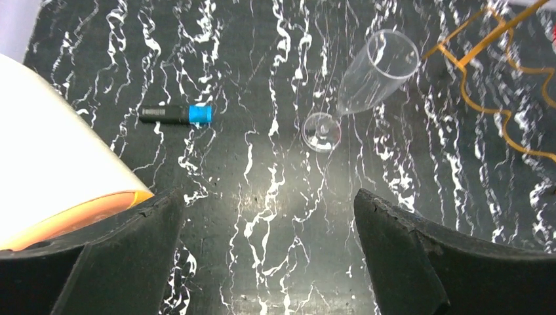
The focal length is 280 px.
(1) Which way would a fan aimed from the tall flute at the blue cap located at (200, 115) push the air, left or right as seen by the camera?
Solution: left
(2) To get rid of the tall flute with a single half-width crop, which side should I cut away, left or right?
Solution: right
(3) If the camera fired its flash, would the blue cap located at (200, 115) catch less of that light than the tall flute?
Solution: yes
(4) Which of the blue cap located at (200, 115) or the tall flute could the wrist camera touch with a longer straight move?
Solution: the blue cap
